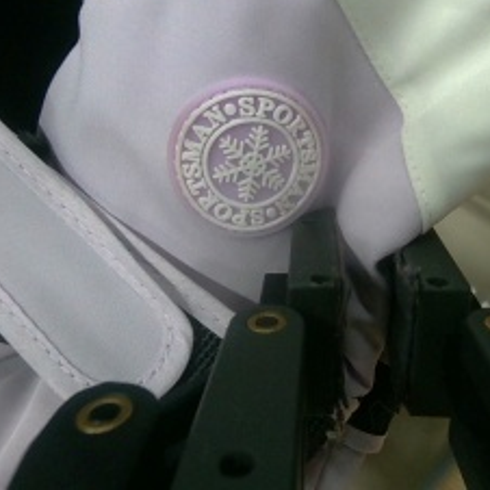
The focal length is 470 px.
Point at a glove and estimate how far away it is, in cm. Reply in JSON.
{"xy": [269, 94], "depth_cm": 8.5}
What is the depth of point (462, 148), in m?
0.088
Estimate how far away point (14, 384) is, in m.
0.128
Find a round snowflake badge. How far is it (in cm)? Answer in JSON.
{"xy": [246, 142], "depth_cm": 8.7}
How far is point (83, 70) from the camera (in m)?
0.087
